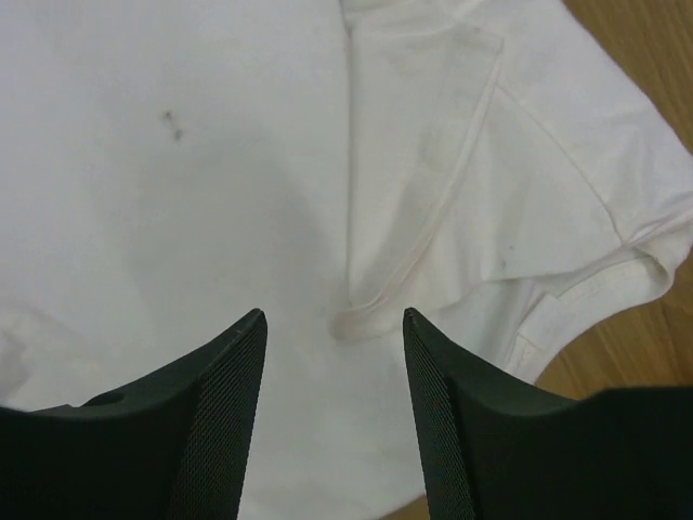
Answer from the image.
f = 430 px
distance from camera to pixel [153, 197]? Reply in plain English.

Pixel [153, 197] lies at roughly 0.227 meters from the camera.

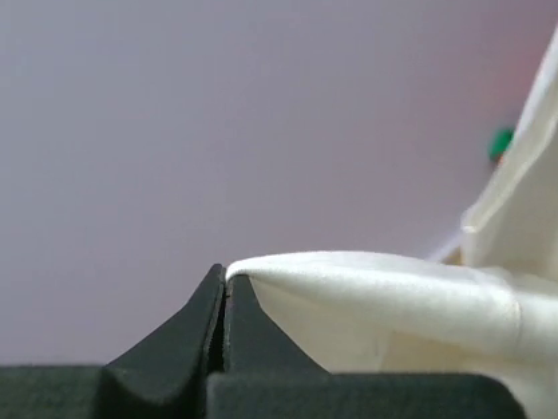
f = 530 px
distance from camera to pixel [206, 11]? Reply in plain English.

Pixel [206, 11] lies at roughly 0.652 meters from the camera.

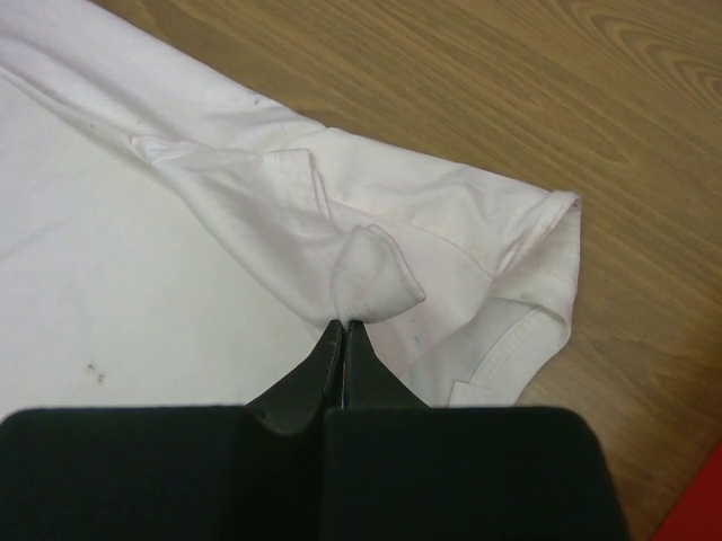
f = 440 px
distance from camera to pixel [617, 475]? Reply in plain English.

Pixel [617, 475] lies at roughly 0.247 meters from the camera.

